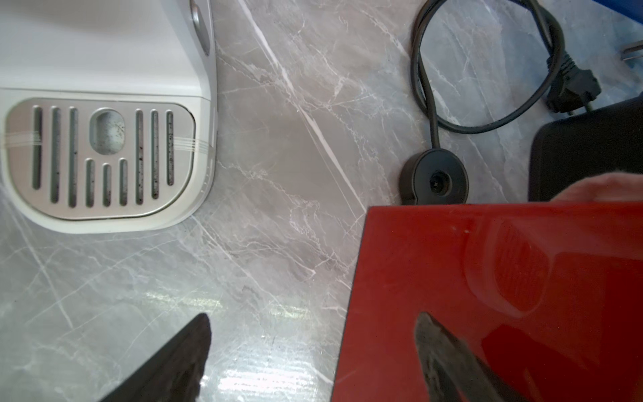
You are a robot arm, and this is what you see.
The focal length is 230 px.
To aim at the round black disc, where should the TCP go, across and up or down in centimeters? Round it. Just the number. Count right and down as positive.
11, -1
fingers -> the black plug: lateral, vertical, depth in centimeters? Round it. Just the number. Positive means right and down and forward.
27, -8, 19
